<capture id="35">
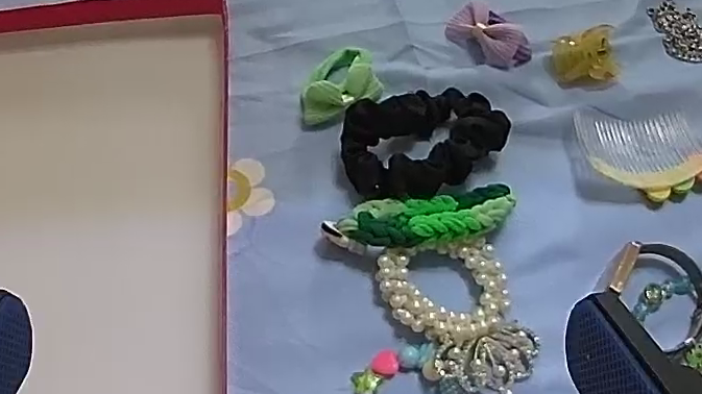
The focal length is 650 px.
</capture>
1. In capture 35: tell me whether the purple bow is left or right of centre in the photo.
right
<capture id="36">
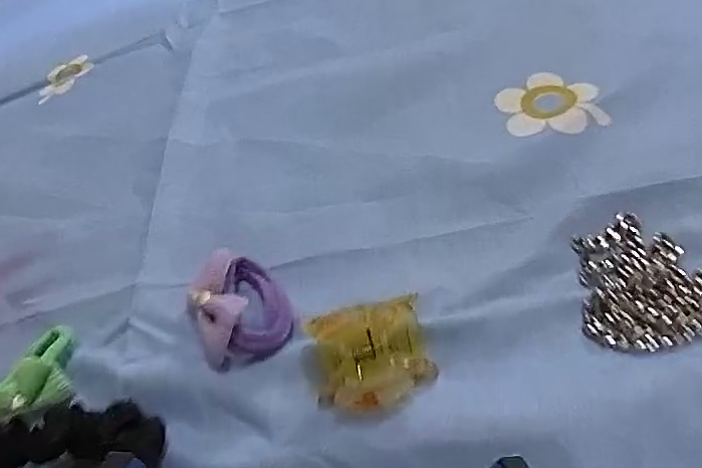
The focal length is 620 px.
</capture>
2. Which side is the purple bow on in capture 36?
left
